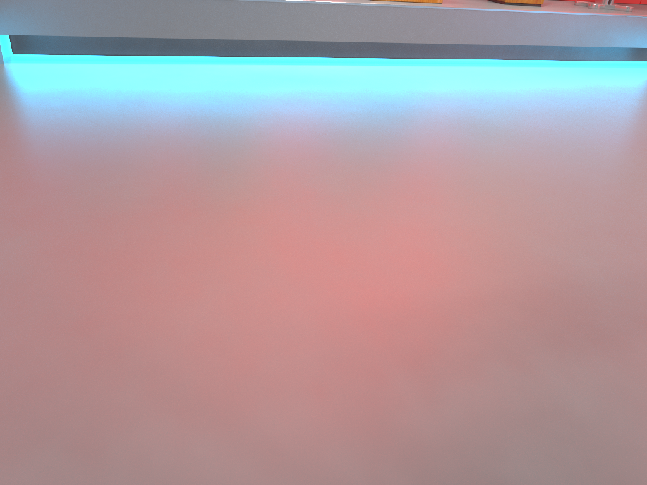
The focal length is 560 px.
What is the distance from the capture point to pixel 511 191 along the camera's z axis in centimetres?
122

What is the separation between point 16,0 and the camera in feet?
6.35

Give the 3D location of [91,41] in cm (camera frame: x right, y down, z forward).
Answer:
(-93, -80, 224)

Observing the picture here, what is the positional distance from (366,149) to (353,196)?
315mm

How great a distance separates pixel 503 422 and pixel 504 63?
8.16 ft

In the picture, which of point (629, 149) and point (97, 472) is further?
point (629, 149)

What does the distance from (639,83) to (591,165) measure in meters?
1.39

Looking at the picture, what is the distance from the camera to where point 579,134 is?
1673mm

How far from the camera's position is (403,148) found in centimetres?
144

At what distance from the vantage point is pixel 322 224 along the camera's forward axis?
1.01m

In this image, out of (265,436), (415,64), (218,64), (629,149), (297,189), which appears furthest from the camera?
(415,64)

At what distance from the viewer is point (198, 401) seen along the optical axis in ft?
1.99

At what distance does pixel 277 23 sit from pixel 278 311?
1765 mm

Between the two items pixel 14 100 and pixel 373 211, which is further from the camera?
pixel 14 100

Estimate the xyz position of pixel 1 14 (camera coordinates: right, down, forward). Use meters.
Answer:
(-1.11, -0.79, 1.94)

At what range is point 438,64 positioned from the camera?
2.59 metres

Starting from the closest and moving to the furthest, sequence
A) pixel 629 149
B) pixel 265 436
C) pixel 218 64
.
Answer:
pixel 265 436, pixel 629 149, pixel 218 64

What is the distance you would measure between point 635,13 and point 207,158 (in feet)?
8.56

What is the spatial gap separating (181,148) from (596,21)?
228 centimetres

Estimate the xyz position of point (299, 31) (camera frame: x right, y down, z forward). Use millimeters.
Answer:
(-99, -856, 2276)

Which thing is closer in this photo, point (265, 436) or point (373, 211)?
point (265, 436)

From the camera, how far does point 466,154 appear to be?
1431 millimetres

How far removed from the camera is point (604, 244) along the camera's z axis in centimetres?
102
